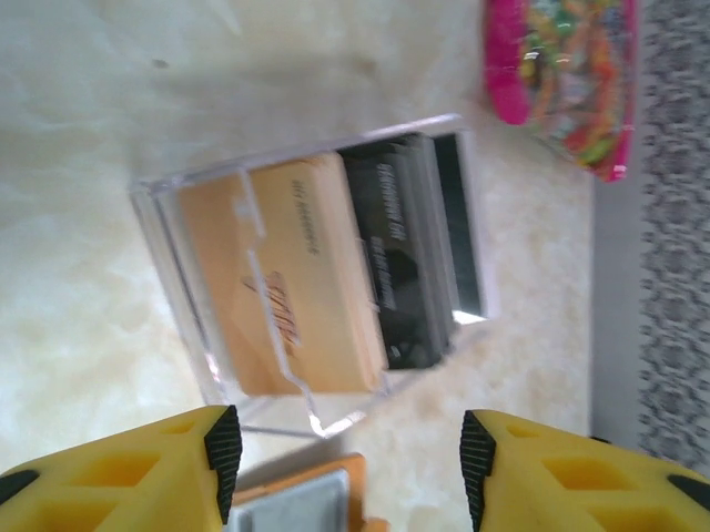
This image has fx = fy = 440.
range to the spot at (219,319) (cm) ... 17.5
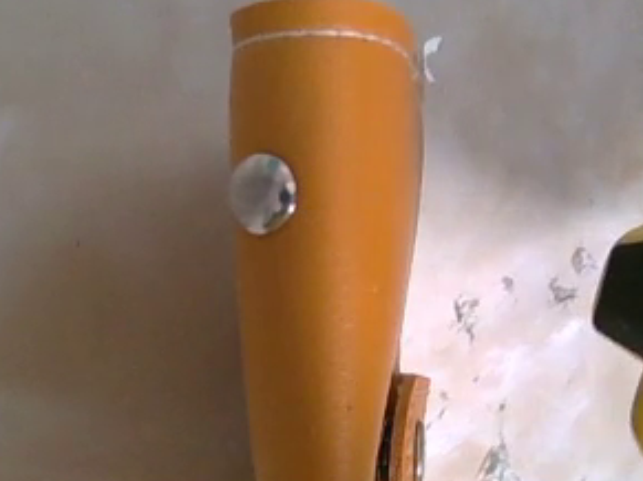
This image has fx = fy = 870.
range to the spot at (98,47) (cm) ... 11.8
